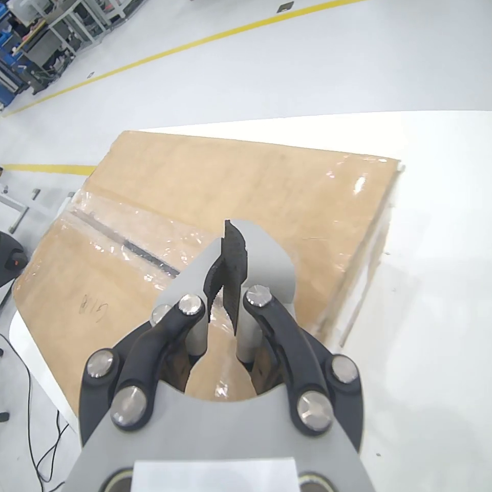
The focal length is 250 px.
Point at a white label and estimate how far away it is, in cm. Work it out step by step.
Position in the image: (213, 489)
Edge pixels: (130, 488), (300, 488)
Size in the image = 300 - 130 = 170 px
Actual size: about 3.5 cm
Depth = focal length * actual size / size in the image = 250 * 3.5 / 170 = 5.1 cm
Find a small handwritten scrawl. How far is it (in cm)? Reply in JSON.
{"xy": [93, 303], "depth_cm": 20.7}
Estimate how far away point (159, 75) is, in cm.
217.8
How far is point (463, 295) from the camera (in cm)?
21.7
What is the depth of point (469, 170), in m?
0.255
